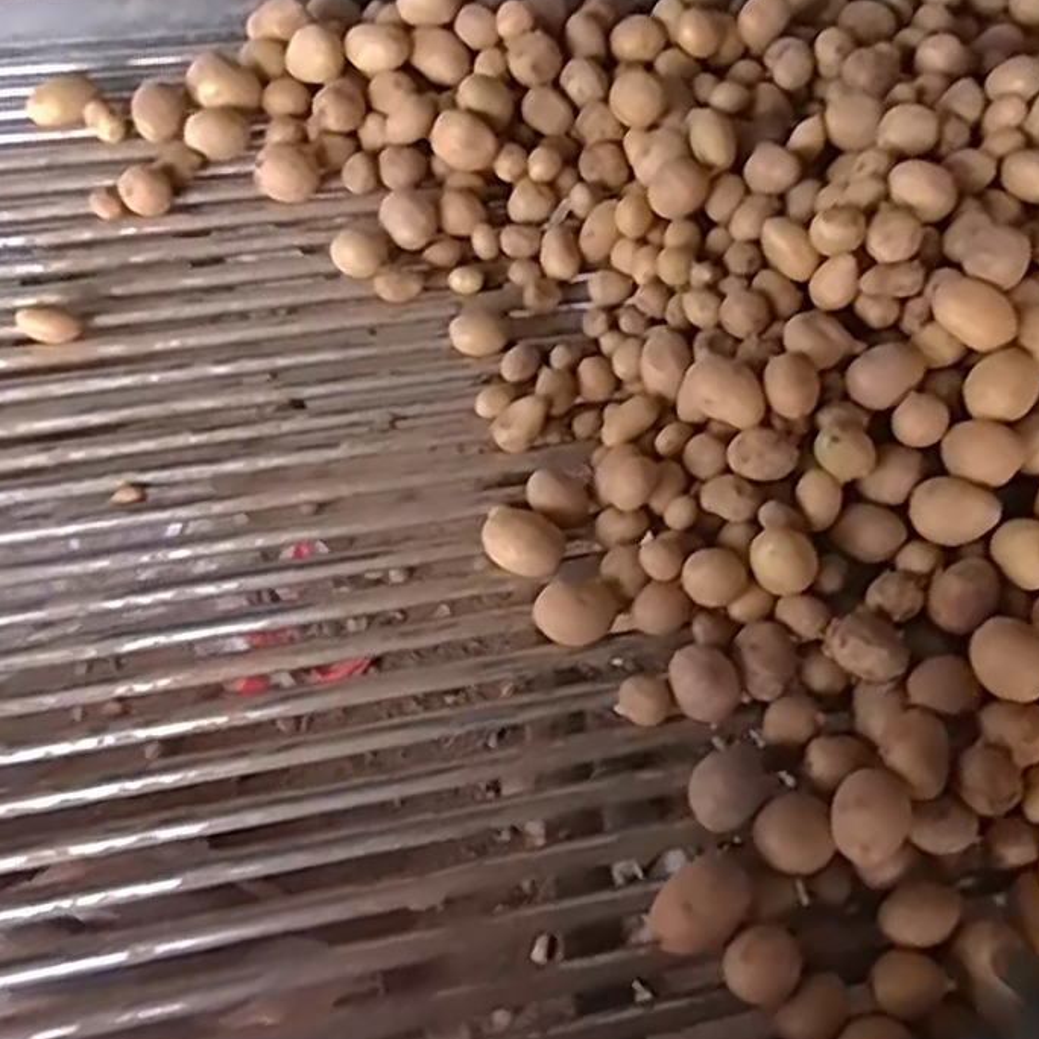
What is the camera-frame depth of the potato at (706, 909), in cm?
53.8
